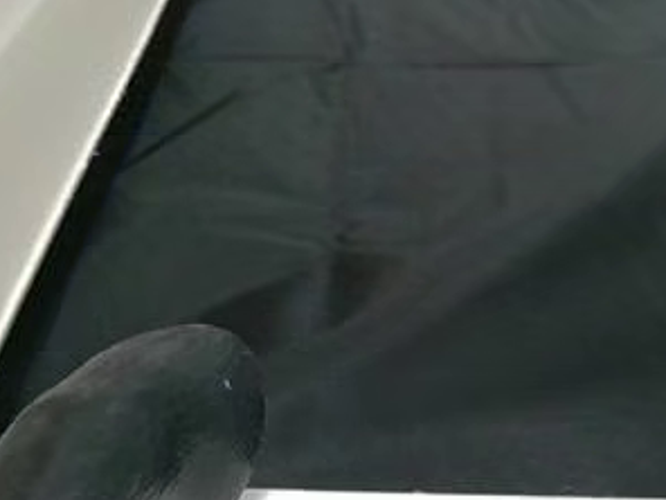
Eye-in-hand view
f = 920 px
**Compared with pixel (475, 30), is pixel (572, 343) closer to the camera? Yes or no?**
Yes

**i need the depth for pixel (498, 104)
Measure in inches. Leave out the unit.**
11.0

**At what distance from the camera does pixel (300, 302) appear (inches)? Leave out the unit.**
7.6

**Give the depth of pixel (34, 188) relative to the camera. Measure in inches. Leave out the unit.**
8.2

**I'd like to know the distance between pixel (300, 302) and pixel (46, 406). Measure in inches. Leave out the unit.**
4.7

